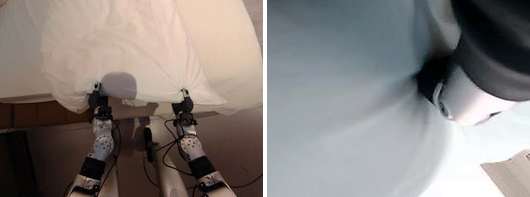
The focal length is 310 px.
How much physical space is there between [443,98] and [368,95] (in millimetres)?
32

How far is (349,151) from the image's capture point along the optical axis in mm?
136

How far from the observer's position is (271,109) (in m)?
0.119

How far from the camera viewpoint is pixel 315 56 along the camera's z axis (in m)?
0.123

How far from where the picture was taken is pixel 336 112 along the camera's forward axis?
0.130 meters

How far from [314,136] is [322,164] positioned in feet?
0.043

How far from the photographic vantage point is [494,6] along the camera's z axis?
0.078 m

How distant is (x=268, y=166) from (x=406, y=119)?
6.4 cm

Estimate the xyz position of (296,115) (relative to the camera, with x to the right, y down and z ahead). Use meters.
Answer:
(-0.042, 0.007, 0.123)

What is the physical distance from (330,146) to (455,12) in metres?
0.075

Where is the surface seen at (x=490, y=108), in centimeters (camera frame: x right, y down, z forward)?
(3.3, 0.4, 11.7)

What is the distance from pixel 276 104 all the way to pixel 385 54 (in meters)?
0.049

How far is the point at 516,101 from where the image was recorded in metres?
0.110

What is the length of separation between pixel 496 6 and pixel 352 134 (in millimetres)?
81

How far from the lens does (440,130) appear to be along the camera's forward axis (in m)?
0.160

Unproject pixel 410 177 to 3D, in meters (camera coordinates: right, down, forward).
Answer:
(0.005, 0.039, 0.155)

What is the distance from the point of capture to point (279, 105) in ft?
0.395

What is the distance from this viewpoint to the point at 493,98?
0.111 metres
